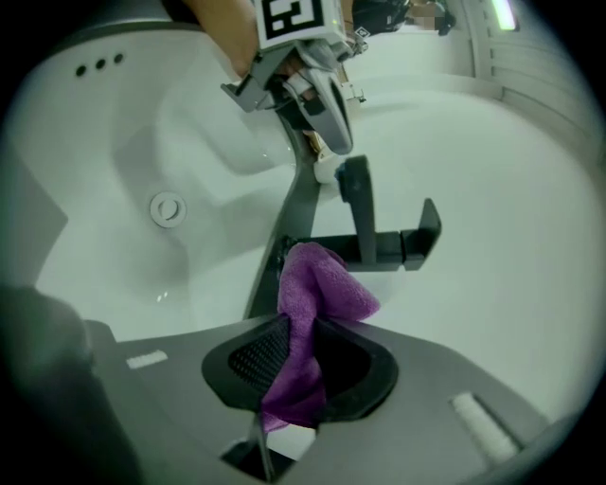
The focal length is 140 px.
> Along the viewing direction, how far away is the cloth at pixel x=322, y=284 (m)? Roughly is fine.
0.10 meters.
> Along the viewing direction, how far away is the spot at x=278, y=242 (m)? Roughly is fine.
0.20 meters.
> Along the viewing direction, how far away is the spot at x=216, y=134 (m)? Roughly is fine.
0.23 meters.
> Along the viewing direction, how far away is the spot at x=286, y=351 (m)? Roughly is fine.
0.09 meters.
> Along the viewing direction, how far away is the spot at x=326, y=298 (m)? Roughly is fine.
0.10 meters.
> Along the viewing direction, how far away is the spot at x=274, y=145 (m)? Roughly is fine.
0.28 meters.
